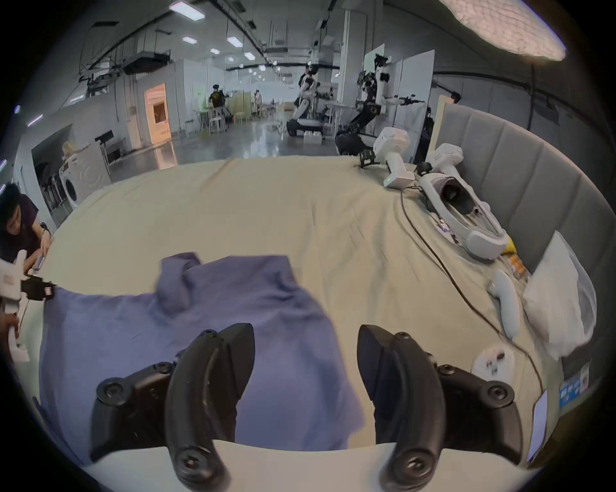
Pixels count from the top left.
Q1. Report the depth value at the white headset at (467, 214).
A1. 0.378 m, roughly.

Q2. the depth at pixel (218, 363)?
A2. I'd estimate 0.062 m.

Q3. Okay, pixel (377, 321) versus pixel (209, 143): which one's closer to the camera?
A3. Pretty sure it's pixel (377, 321).

Q4. Tell me the distance from the viewpoint to pixel (378, 266).
A4. It's 0.249 m away.

Q5. Depth estimate for pixel (216, 241), please.
A5. It's roughly 0.269 m from the lens.

Q6. Distance between the white headset at (467, 214) and pixel (377, 321) please
A6. They're about 0.450 m apart.

